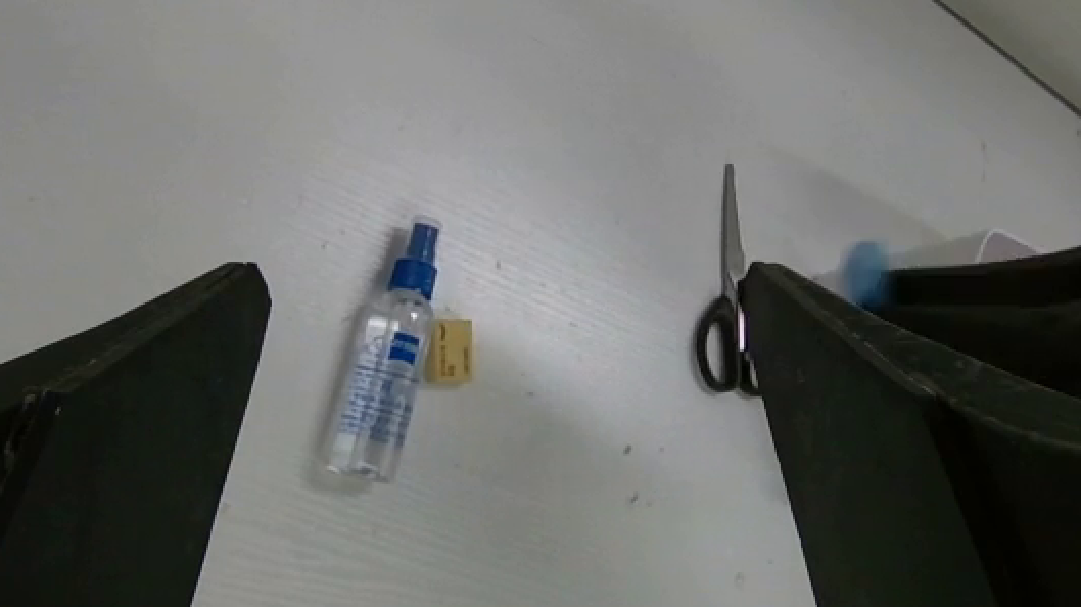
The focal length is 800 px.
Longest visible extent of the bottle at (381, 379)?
About 0.126 meters
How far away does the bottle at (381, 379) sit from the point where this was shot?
About 0.371 meters
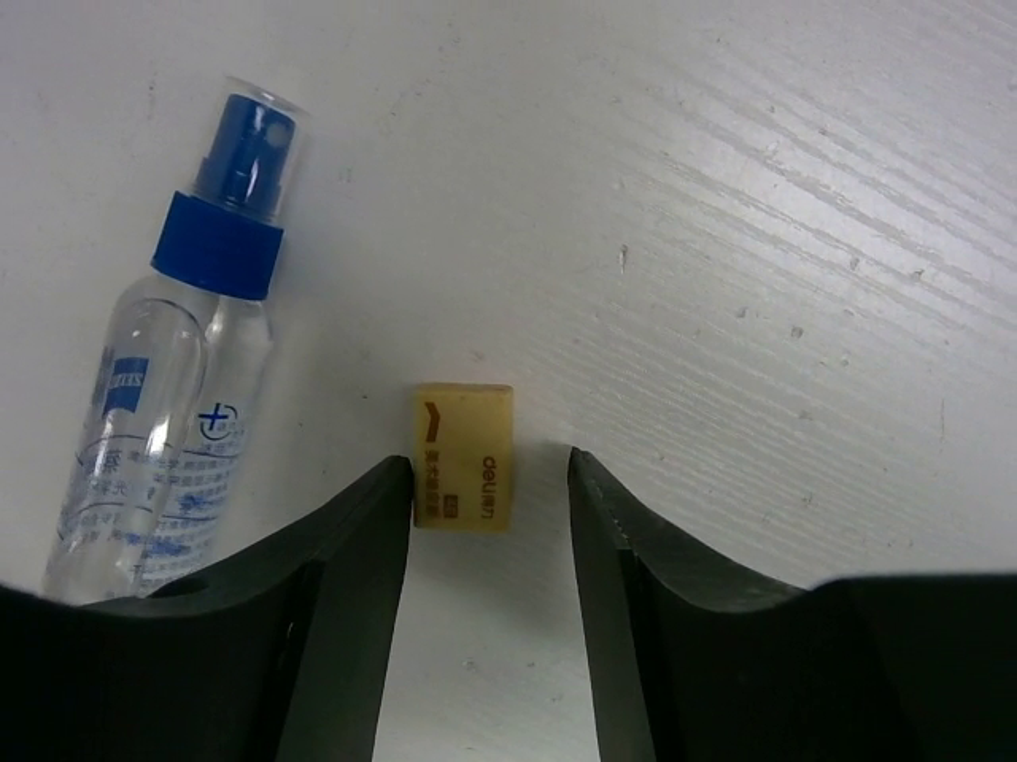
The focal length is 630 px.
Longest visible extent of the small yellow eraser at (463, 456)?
About 0.033 meters
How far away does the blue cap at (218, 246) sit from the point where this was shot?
About 0.131 meters
